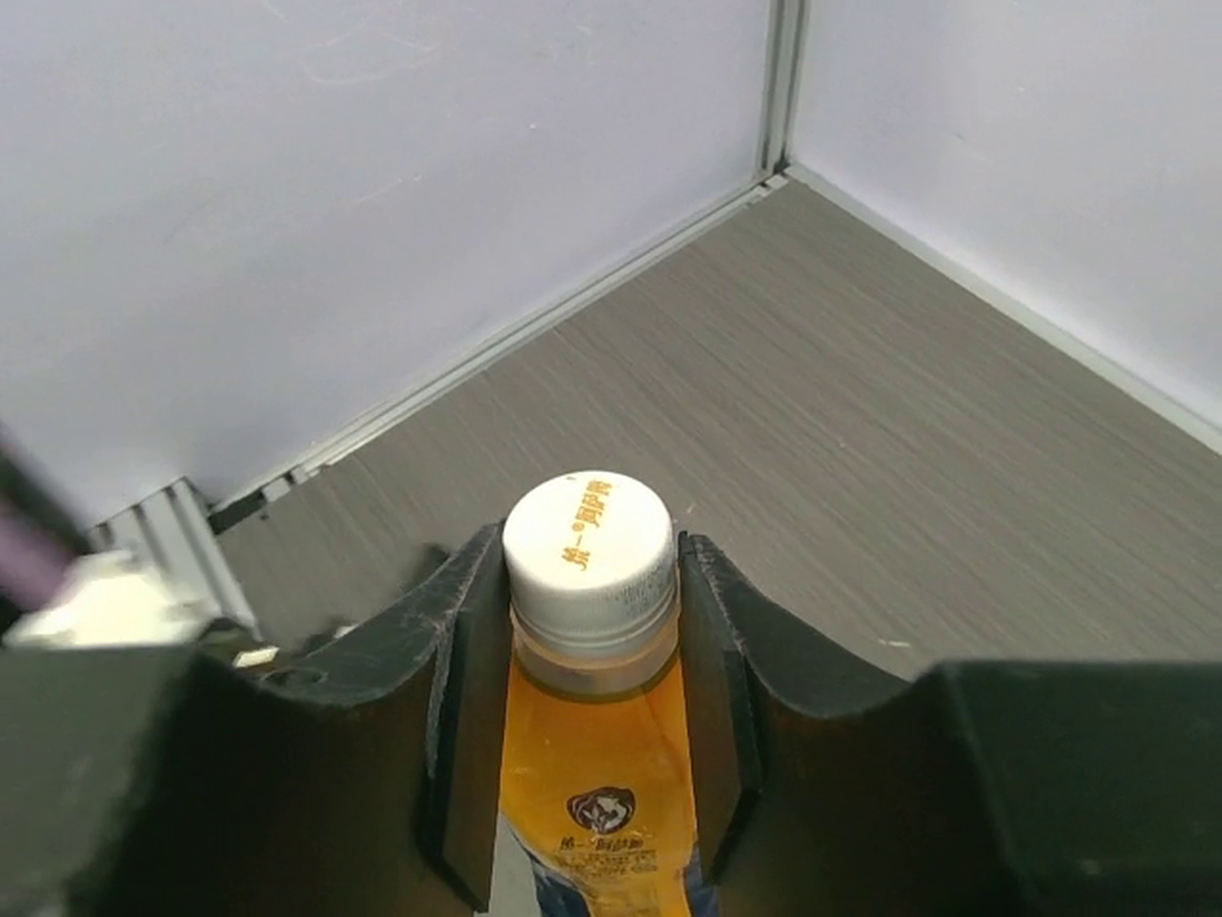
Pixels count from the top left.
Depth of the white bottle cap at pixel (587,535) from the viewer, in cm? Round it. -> ~12 cm
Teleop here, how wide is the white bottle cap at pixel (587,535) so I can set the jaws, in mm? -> ~27 mm
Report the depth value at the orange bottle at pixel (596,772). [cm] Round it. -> ~13 cm
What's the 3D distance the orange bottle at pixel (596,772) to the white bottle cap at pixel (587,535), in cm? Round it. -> ~5 cm
